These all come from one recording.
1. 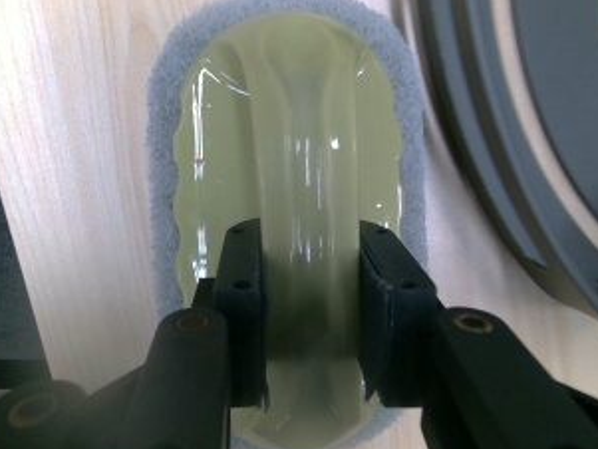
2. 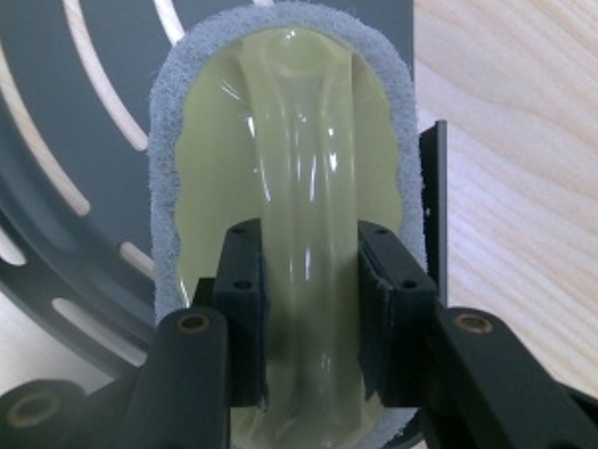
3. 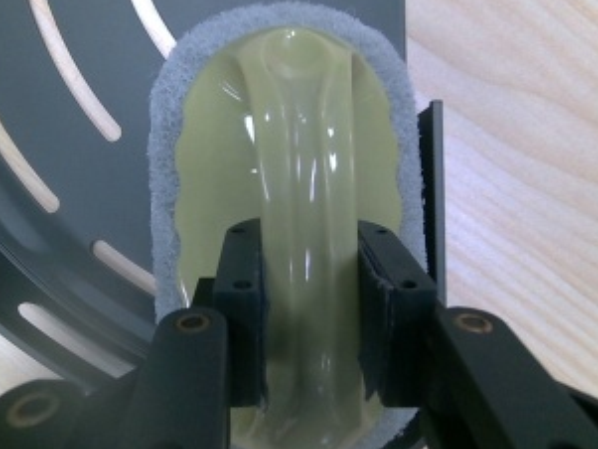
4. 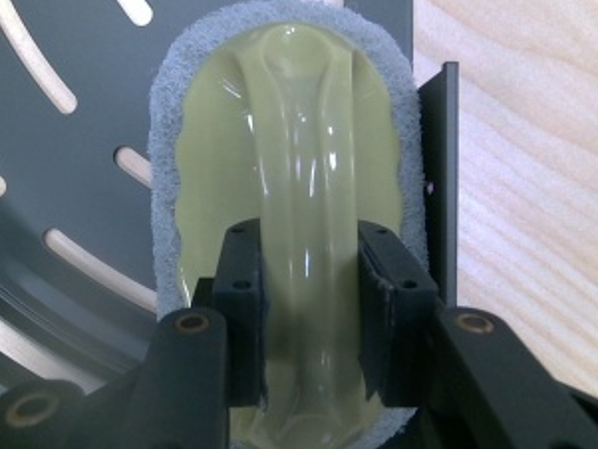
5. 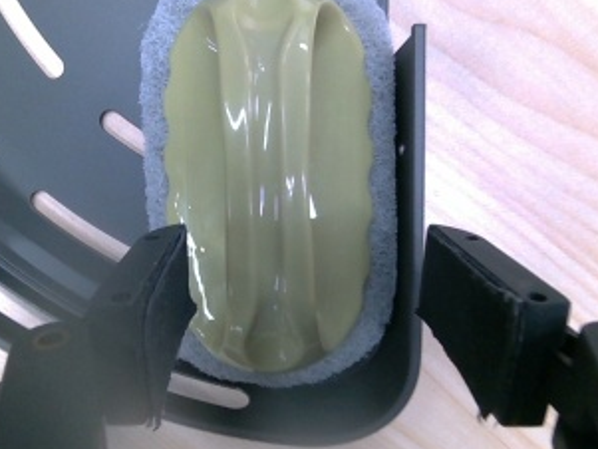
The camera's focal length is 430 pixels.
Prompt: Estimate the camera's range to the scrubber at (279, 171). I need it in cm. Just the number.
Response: 12.0

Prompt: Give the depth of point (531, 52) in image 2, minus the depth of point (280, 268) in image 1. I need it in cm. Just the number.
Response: 10.4

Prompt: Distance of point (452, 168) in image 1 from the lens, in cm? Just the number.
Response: 17.8

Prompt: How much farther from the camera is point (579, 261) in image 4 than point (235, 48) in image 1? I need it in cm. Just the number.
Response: 7.0

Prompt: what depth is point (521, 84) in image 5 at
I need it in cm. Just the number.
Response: 16.2

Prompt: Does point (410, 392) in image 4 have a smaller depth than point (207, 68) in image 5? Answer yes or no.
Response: yes

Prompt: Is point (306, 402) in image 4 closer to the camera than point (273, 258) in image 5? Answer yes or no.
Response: yes

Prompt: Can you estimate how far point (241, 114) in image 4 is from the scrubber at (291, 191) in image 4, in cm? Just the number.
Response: 2.3

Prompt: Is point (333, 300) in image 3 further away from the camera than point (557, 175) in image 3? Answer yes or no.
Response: no

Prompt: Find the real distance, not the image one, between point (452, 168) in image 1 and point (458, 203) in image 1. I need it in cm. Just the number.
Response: 1.5

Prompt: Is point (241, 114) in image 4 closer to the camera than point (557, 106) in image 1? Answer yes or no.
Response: yes

